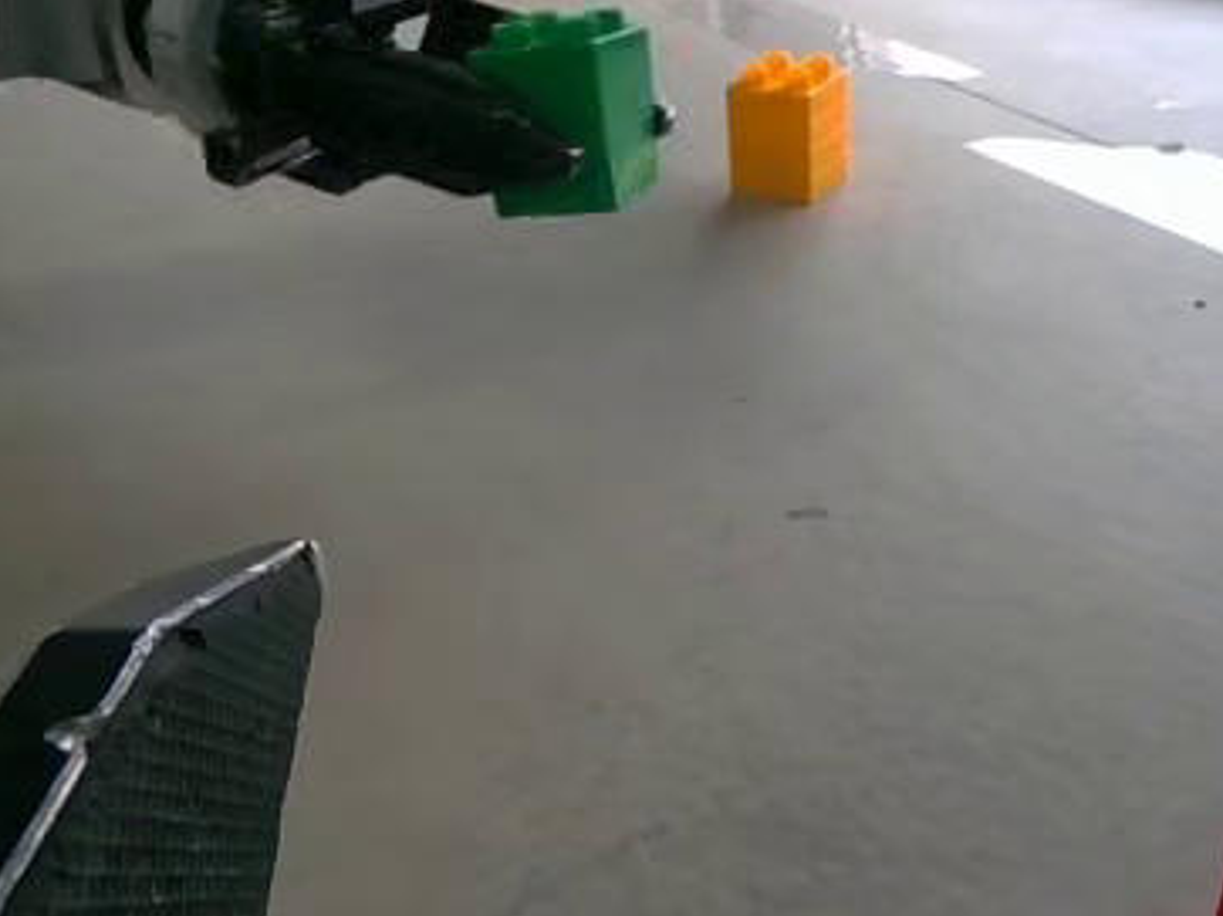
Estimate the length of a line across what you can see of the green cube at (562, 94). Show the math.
Actual size ≈ 4.9 cm
Endpoints: (556, 16), (571, 211)
Apparent size = √((571 - 556)² + (211 - 16)²) = 196 px
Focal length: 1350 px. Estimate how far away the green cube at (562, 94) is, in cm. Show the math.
Distance = focal length × actual size / apparent size = 1350 × 4.9 / 196 = 33.8 cm
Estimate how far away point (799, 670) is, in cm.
24.7
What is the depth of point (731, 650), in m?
0.253
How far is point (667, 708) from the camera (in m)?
0.241
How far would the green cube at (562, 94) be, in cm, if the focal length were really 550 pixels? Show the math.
Distance = focal length × actual size / apparent size = 550 × 4.9 / 196 = 13.8 cm
